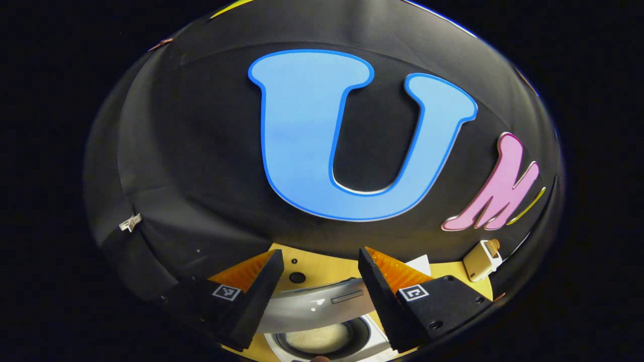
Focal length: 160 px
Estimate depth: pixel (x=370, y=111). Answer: About 0.193 meters.
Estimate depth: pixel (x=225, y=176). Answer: About 0.303 meters.
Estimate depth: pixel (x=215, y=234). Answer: About 0.455 meters.
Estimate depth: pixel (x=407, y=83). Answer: About 0.152 meters.
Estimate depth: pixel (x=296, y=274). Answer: About 0.486 meters.
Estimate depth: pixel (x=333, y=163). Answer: About 0.252 meters.
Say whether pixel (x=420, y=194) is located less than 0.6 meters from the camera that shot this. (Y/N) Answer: Y.
